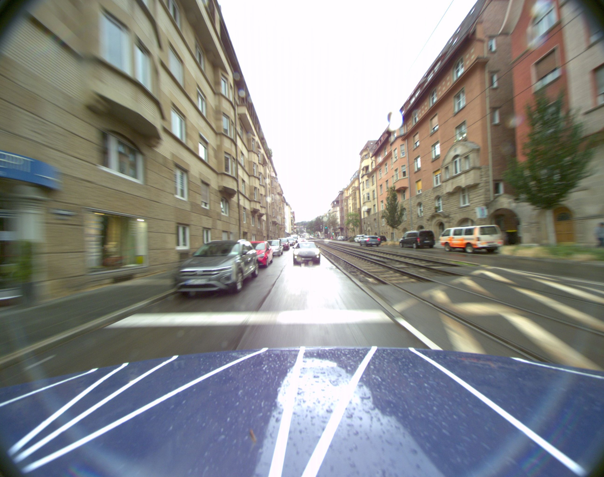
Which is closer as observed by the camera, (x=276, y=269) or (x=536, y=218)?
(x=276, y=269)

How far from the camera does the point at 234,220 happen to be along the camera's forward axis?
20.3 meters

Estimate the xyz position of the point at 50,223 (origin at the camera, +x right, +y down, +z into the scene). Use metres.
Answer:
(-6.61, -0.46, 5.56)

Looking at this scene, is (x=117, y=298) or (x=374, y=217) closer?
(x=117, y=298)

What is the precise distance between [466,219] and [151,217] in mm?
26758

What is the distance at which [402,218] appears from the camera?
29.3 meters

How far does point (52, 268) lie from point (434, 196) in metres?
31.4

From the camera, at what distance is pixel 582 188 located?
12.4 m

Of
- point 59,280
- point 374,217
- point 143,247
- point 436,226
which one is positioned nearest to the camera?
point 59,280

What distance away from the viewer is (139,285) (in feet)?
25.4

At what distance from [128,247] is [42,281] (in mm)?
3326

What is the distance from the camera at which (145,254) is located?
8823 millimetres

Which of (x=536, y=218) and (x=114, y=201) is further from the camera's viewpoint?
(x=536, y=218)

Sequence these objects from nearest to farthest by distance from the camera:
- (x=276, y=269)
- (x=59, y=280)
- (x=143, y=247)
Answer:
(x=59, y=280)
(x=143, y=247)
(x=276, y=269)

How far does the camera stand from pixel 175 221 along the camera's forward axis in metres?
10.9

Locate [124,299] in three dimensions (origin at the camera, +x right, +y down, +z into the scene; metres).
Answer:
(-4.91, 1.62, 5.84)

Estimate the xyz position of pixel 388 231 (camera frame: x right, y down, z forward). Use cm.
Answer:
(1630, -185, 4036)

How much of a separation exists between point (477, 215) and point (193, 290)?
2439cm

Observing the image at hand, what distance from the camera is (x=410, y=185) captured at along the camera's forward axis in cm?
3186

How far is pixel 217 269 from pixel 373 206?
47806 mm

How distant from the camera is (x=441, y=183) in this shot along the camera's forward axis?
2482 centimetres

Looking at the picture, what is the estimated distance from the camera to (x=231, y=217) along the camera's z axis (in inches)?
766

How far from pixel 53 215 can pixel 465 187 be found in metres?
28.8
